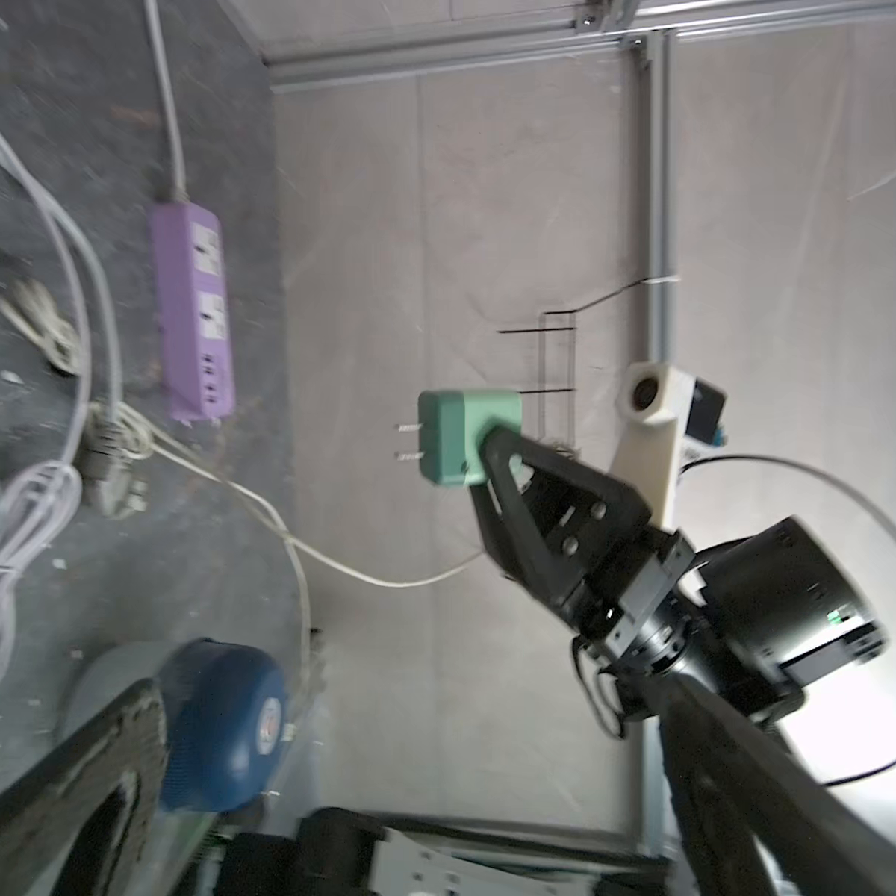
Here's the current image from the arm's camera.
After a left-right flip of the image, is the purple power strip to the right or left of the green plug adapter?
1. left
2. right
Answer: 2.
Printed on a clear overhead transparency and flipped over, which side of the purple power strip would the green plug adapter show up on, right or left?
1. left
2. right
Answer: 1.
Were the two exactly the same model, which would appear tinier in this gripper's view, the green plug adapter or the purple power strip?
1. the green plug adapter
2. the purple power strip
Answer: 2.
